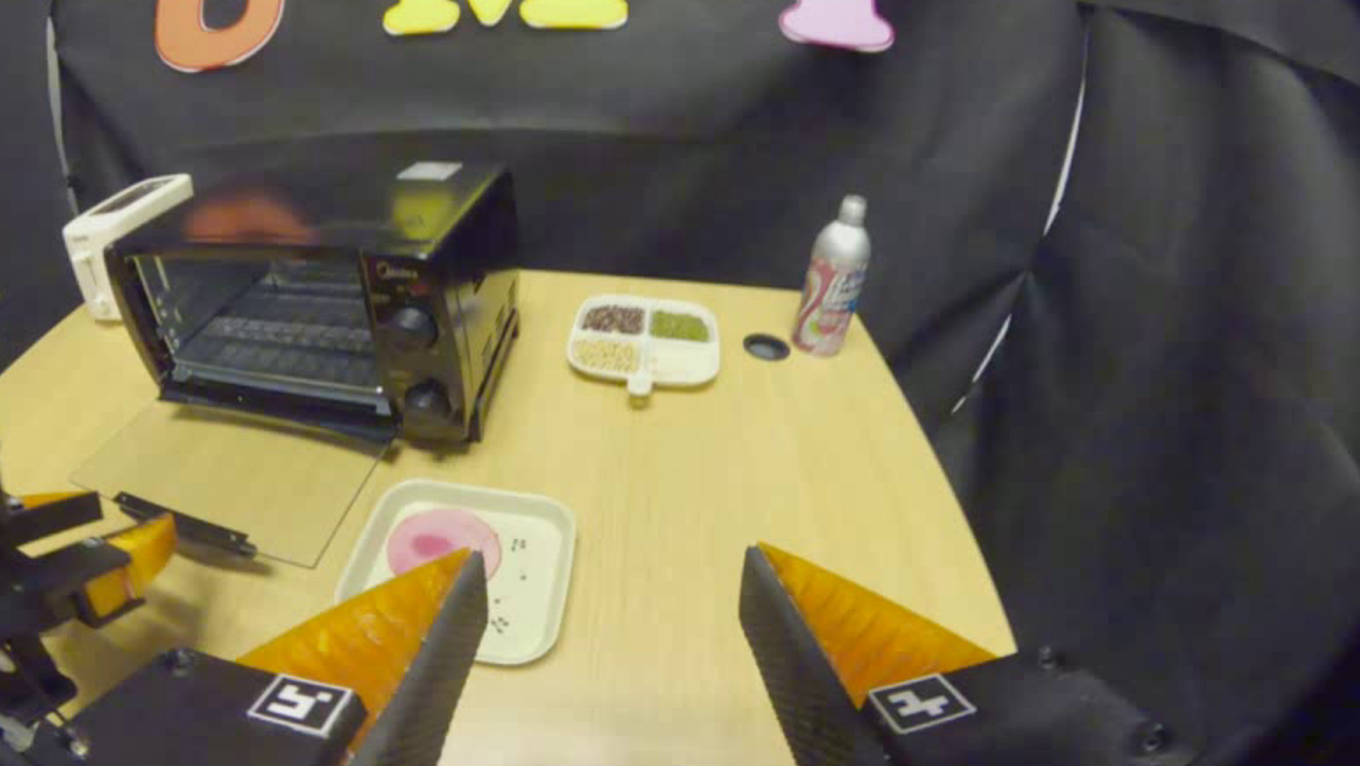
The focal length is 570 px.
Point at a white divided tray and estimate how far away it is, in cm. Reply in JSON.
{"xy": [667, 360], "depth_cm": 55.7}
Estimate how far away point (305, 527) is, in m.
0.355
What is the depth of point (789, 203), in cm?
74.0
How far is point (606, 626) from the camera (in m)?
0.310
